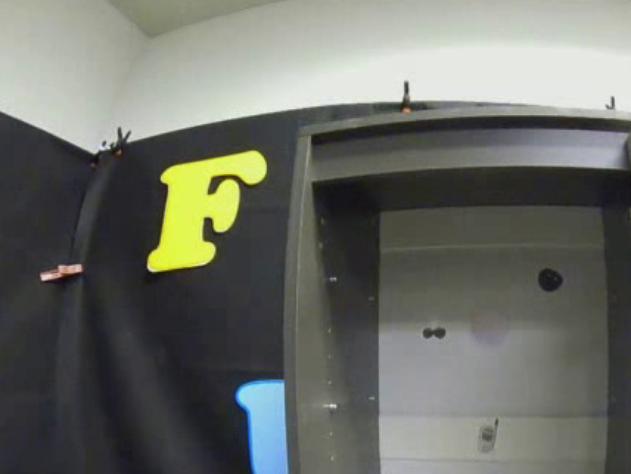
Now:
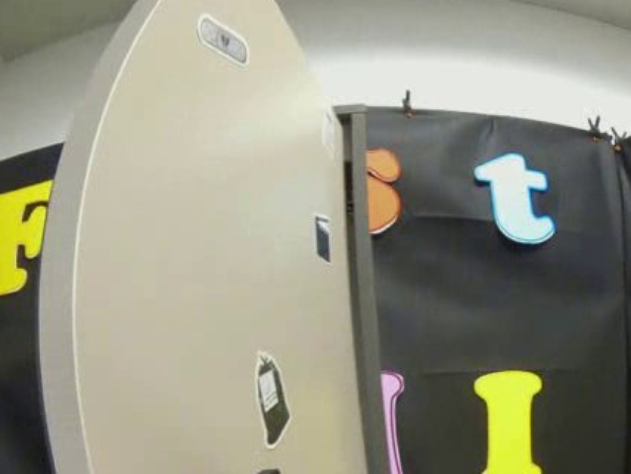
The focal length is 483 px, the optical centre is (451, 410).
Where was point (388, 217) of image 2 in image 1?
hidden
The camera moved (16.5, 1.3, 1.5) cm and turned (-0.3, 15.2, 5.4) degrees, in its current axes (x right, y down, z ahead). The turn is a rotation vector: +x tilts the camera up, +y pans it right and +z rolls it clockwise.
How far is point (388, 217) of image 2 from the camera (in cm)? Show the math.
In image 1: hidden, so can't triangulate
Estimated depth ≈ 86.2 cm
